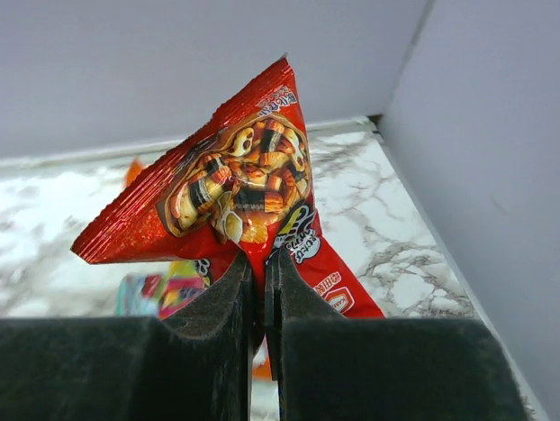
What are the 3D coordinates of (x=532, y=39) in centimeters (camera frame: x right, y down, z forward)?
(25.6, -17.3, 35.5)

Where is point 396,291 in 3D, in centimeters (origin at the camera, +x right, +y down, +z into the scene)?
(14.2, 9.9, 43.2)

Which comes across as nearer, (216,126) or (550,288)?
(216,126)

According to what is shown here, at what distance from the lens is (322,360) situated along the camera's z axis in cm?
3.2

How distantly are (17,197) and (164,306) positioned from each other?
0.909ft

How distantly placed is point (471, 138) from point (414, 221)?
0.13 m

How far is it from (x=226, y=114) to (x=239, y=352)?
9.6 cm

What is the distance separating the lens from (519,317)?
0.41 meters

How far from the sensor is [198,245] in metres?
0.13

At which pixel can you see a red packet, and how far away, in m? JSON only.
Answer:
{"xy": [238, 187], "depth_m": 0.125}

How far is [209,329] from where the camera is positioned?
0.227 ft

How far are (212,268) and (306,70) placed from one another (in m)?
0.43

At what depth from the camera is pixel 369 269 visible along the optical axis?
44.4cm

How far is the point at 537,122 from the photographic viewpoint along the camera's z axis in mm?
366

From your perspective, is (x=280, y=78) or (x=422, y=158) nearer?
(x=280, y=78)

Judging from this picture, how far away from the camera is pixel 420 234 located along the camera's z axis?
484 millimetres

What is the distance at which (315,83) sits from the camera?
20.84 inches

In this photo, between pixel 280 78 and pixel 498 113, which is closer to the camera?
pixel 280 78
